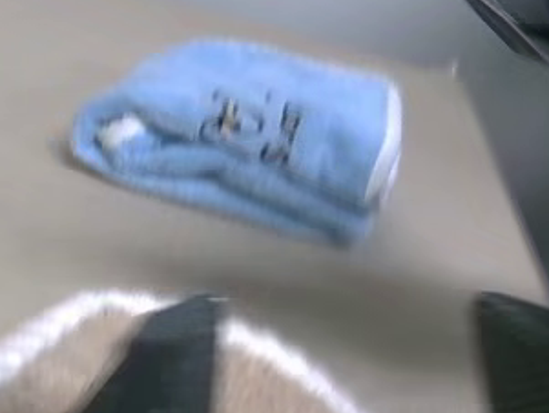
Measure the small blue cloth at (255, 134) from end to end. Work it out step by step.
True size ≈ 14.3 cm
Opposite edges: (97, 97), (397, 169)
Apparent size = √((397 - 97)² + (169 - 97)²) = 309 px
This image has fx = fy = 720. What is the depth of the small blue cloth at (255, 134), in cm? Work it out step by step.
Distance = focal length · true size / apparent size = 720 · 14.3 / 309 = 33.3 cm
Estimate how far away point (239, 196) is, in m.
0.343
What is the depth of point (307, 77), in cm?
37.2
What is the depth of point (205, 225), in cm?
33.4
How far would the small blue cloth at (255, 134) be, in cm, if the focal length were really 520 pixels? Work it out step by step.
Distance = focal length · true size / apparent size = 520 · 14.3 / 309 = 24.1 cm
